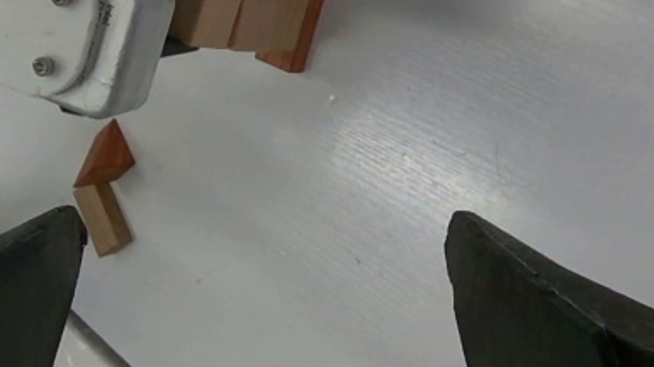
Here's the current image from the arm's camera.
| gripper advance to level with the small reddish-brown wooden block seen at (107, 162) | 0.228m |
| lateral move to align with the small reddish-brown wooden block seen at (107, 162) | Left 0.131m |
